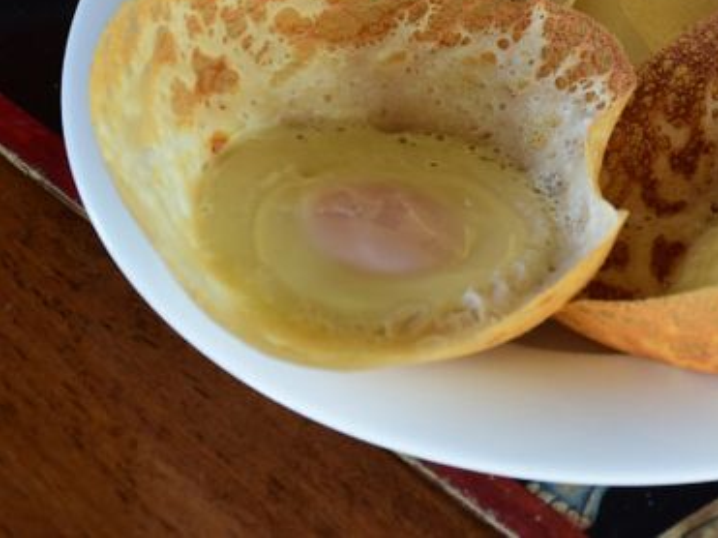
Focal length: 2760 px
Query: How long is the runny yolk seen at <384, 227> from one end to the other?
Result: 1.7 inches end to end.
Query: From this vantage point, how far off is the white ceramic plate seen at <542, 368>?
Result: It's about 27.8 inches away.
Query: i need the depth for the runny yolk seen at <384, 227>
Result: About 27.9 inches.
